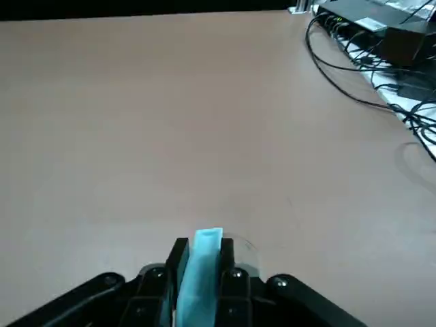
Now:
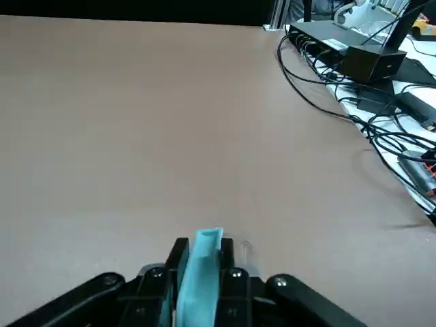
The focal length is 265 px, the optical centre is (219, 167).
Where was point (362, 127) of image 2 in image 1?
[404, 117]
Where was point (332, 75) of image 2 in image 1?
[367, 60]
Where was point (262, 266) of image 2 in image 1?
[301, 277]
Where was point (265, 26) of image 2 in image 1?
[290, 9]
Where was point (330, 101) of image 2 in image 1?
[367, 89]
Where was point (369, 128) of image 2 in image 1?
[412, 118]
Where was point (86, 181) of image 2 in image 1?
[117, 188]
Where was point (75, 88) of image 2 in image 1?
[100, 91]
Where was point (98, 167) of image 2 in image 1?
[128, 173]
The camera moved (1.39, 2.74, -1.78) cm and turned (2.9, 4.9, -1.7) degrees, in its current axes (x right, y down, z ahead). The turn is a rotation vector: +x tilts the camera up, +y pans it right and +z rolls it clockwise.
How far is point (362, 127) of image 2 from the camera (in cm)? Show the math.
In image 1: (404, 117)
Lens distortion: small
Without the rotation = (404, 117) rotated by (-2.9, -4.9, 1.7) degrees = (372, 138)
Disparity in y = 138 - 127 = 11 px
Pixels from centre = 138 - 167 = -29 px
Depth = (focal length × move down - pixels from centre × move ahead) / disparity = (265 × 2.74 - (-29) × (-1.78)) / 11 = (726.1 - 51.62) / 11 = 674.48 / 11 = 61.3 cm
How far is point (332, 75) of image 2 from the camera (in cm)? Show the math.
In image 1: (367, 60)
Lens distortion: small
Without the rotation = (367, 60) rotated by (-2.9, -4.9, 1.7) degrees = (339, 83)
Disparity in y = 83 - 75 = 8 px, too small to triangulate
Estimated depth ≈ 76.3 cm
